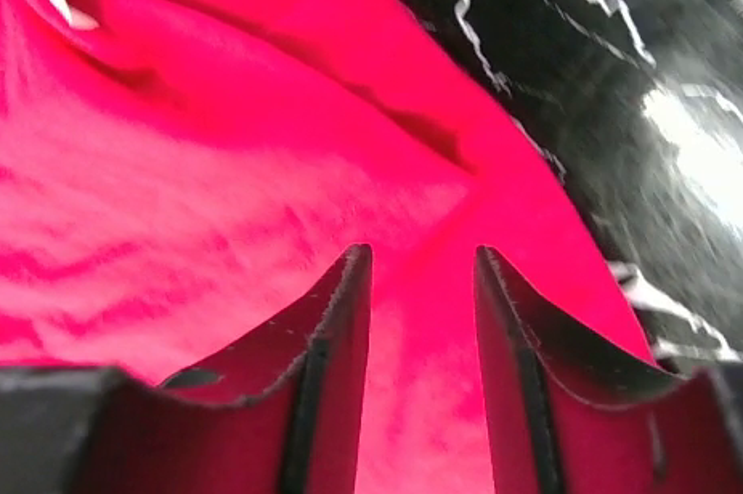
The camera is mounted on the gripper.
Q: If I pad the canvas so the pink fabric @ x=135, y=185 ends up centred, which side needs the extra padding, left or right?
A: Left
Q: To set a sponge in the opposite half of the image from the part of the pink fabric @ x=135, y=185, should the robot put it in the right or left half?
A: Right
